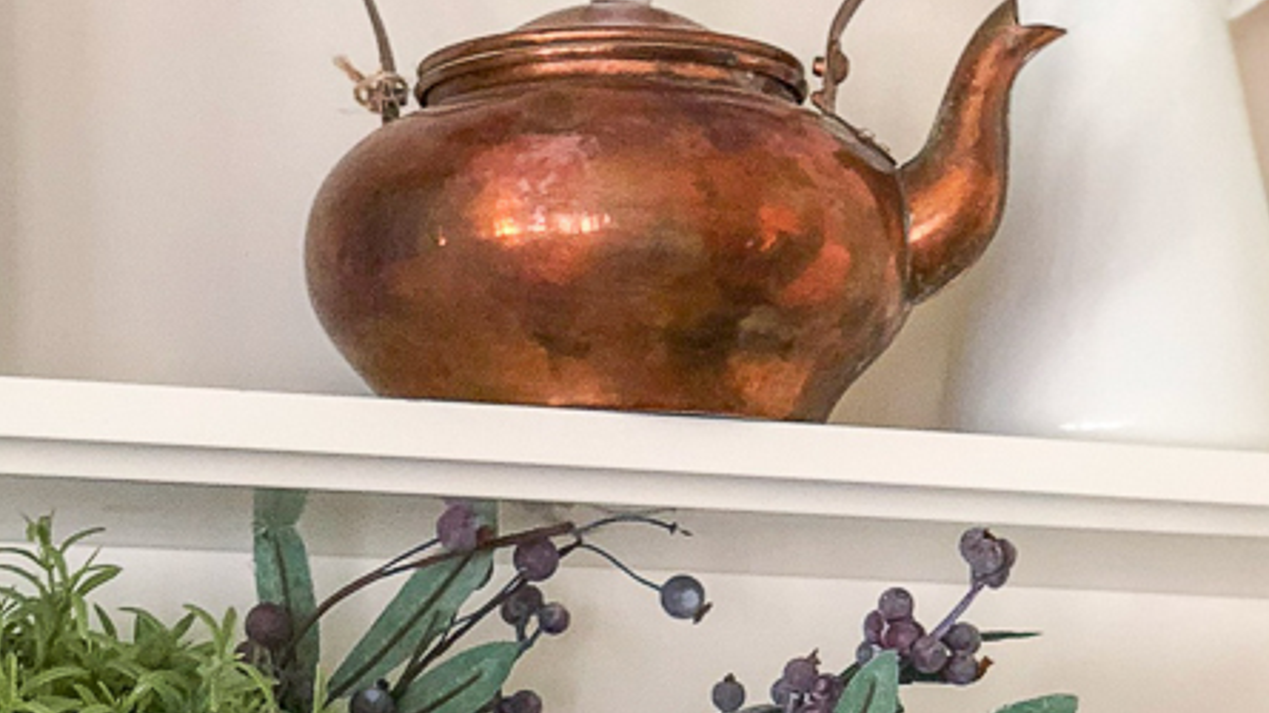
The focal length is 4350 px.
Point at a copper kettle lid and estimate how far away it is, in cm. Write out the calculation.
Pixel: (614, 27)
Edge pixels: (420, 64), (791, 52)
Size in the image = √((791 − 420)² + (64 − 52)²) = 371 px
Real size ≈ 10.0 cm
Distance = focal length × real size ÷ size in the image = 4350 × 10.0 ÷ 371 = 117.3 cm
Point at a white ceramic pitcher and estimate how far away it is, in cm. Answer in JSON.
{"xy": [1142, 161], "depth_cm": 126.2}
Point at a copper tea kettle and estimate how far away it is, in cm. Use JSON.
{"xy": [645, 144], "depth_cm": 113.9}
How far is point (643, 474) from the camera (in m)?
1.139
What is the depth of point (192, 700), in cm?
106.7
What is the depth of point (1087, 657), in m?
1.334
